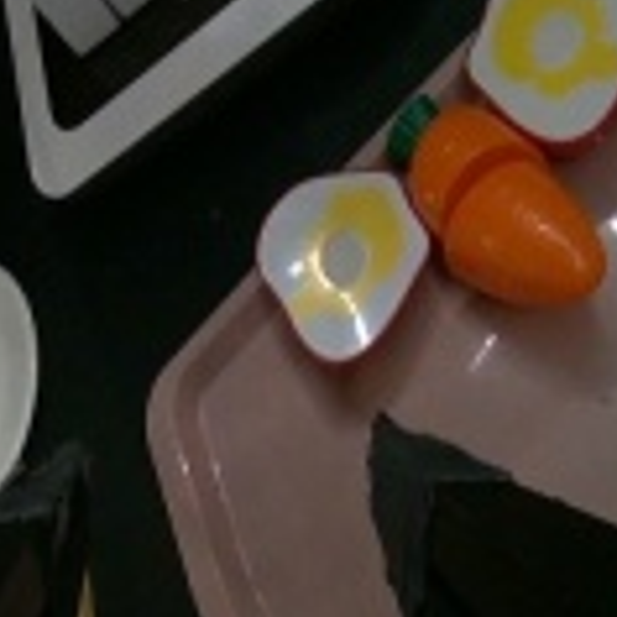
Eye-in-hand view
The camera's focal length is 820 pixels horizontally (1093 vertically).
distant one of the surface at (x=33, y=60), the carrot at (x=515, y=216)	the surface at (x=33, y=60)
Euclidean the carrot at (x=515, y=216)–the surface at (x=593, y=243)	0.9in
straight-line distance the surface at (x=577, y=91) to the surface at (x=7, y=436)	9.6in
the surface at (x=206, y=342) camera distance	12.4in
